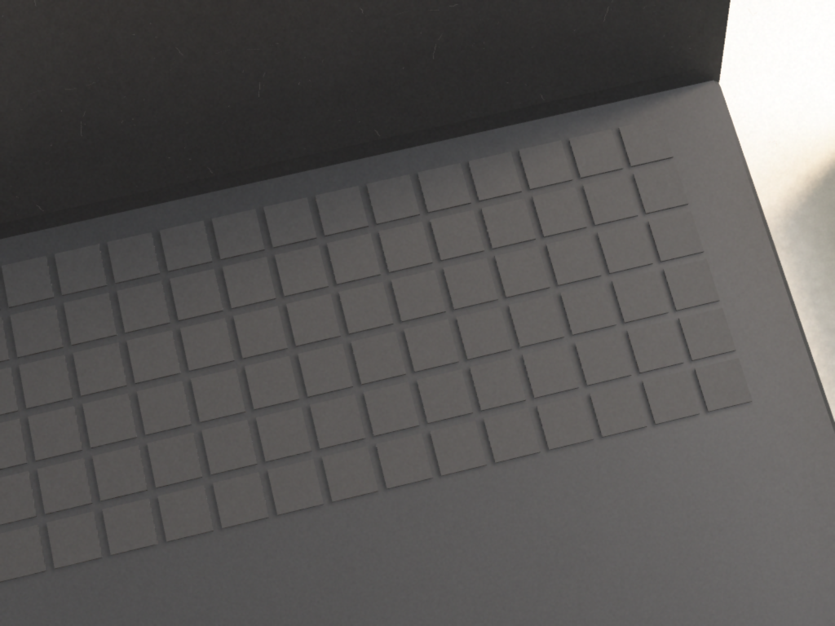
The distance from the camera to the laptop near 395,322 is 576 millimetres.
Pixel 411,224 lies at a distance from the laptop near 395,322 of about 37 millimetres.
The z-distance from the camera to pixel 715,519 is 553 millimetres.
The distance of pixel 434,526 from pixel 452,451 is about 27 millimetres.
